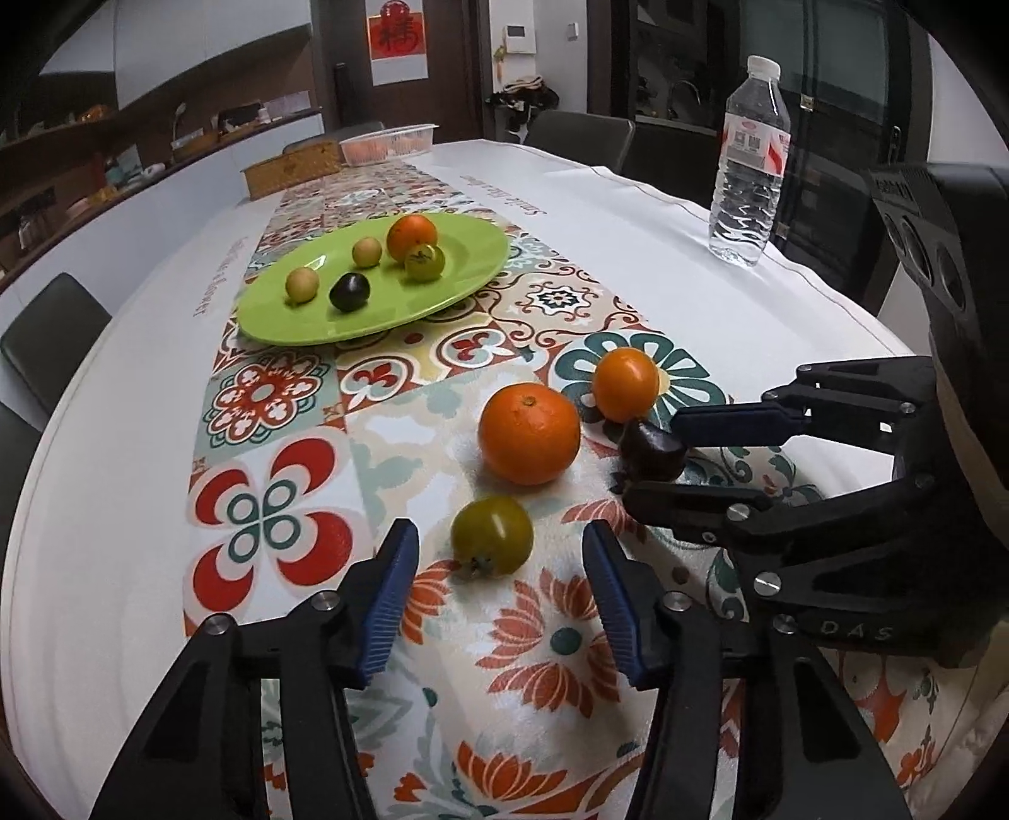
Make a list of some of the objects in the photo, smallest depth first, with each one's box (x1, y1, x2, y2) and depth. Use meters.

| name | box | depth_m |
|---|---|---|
| green tomato | [451, 496, 534, 576] | 0.115 |
| small orange tomato | [592, 347, 660, 424] | 0.155 |
| beige round fruit | [285, 266, 320, 304] | 0.244 |
| green tomato | [404, 244, 445, 283] | 0.244 |
| small orange tomato | [386, 214, 438, 264] | 0.255 |
| beige round fruit | [352, 237, 383, 269] | 0.272 |
| green plate | [237, 213, 509, 346] | 0.273 |
| black chair | [524, 110, 635, 173] | 0.609 |
| brown woven basket | [243, 141, 341, 200] | 0.702 |
| clear plastic container | [339, 124, 438, 167] | 0.735 |
| black chair | [282, 121, 385, 153] | 0.905 |

